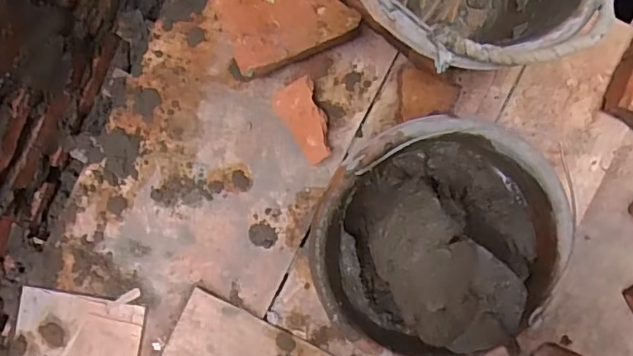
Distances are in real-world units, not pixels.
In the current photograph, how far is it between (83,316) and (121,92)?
0.974 ft

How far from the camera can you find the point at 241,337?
717 millimetres

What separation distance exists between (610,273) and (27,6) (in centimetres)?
74.0

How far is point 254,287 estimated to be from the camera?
720mm

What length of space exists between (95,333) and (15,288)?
0.410ft

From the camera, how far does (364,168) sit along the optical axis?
54.2 cm

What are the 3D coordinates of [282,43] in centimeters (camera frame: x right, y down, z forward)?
(-3.8, -15.1, 61.8)

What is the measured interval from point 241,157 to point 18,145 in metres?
0.258

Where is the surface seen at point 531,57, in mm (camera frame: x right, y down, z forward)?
(180, -101, 463)

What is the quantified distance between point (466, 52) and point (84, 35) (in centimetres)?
45.8

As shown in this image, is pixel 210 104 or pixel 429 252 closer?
pixel 429 252

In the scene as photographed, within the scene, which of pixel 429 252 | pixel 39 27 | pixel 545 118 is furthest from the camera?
pixel 545 118

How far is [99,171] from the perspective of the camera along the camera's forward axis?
723 millimetres

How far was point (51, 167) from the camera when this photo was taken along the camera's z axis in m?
0.737

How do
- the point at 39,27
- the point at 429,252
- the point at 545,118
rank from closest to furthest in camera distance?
the point at 429,252, the point at 39,27, the point at 545,118

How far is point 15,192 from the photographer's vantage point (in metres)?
0.674

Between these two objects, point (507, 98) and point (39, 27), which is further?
point (507, 98)

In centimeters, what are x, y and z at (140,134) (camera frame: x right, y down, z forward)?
(-23.0, -5.7, 72.2)

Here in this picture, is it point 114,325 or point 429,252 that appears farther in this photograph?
point 114,325

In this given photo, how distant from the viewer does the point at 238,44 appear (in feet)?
2.017

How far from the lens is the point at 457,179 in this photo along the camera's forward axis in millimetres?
571

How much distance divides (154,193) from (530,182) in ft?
1.506

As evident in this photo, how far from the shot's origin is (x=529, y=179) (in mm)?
551
